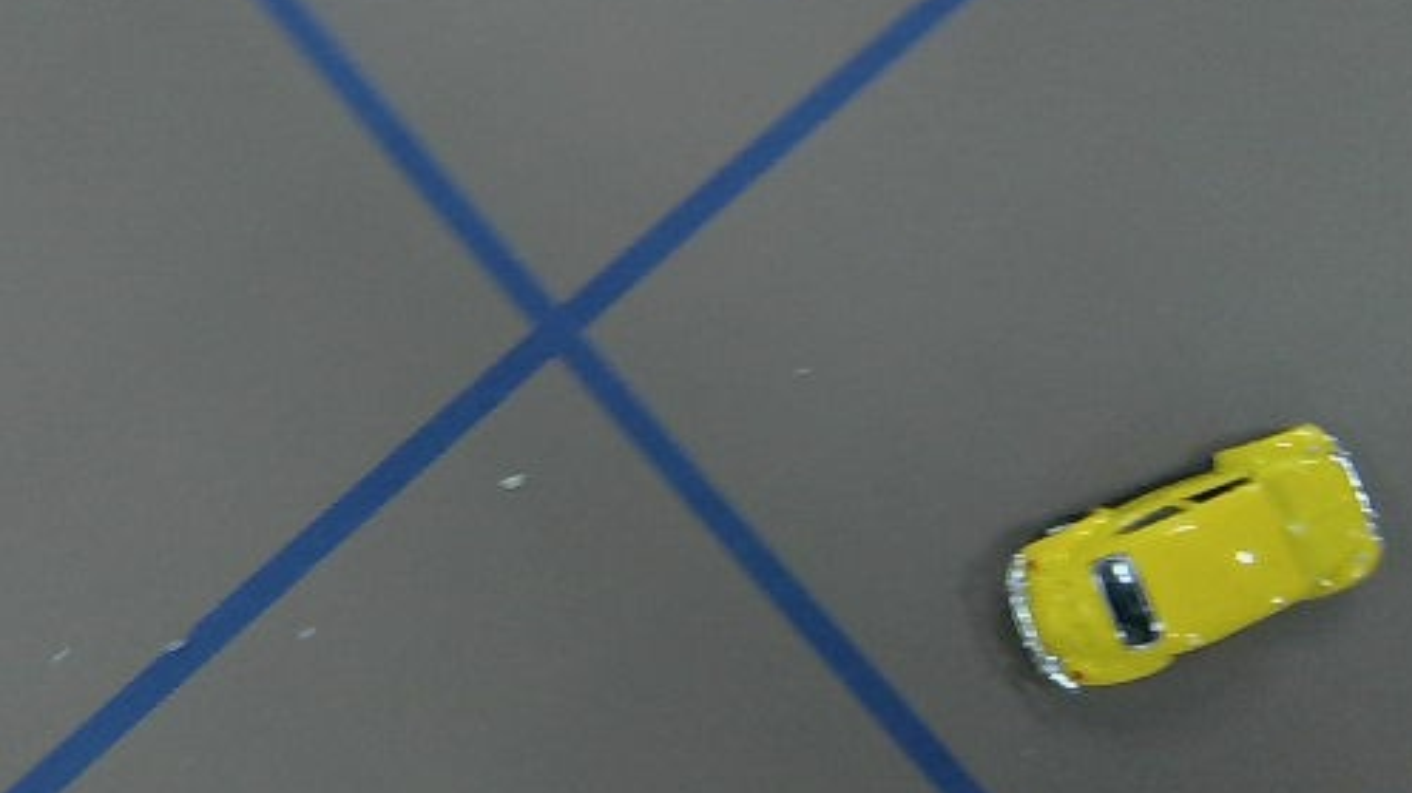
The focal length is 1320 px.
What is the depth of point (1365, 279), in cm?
42.0
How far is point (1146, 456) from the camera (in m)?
0.41
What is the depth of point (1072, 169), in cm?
41.8
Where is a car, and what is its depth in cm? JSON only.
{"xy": [1134, 584], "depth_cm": 38.7}
